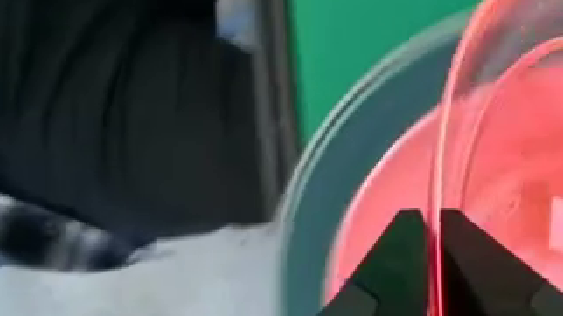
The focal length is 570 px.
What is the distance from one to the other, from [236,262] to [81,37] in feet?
2.774

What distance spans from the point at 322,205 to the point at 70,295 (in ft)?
4.809

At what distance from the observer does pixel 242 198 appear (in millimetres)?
528

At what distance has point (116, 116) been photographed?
0.514 m

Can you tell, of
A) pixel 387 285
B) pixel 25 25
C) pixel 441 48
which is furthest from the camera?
pixel 25 25

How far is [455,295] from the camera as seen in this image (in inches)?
3.11

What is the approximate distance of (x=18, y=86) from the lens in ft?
1.705

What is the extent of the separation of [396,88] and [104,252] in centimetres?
50.1

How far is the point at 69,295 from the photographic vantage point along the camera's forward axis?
1553 millimetres

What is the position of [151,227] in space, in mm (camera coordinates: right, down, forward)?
(-122, 67, 579)

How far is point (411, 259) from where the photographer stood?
3.08 inches

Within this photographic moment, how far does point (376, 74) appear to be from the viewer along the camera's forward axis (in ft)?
0.784

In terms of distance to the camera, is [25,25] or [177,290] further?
[177,290]

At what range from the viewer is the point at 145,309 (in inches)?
56.23

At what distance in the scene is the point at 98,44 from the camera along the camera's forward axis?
1.680 feet

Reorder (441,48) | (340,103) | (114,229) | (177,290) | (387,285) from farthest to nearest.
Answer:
(177,290), (114,229), (340,103), (441,48), (387,285)

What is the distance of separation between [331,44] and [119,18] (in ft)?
1.020

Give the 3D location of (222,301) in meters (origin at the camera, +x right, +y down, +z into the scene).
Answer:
(-0.123, 0.320, 1.313)

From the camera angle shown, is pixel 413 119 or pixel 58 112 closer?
pixel 413 119

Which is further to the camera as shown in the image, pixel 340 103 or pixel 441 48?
pixel 340 103

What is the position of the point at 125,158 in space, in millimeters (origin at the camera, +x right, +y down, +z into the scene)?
(-133, 0, 527)

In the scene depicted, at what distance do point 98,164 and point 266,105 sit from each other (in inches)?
11.72

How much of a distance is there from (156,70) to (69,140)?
9.9cm
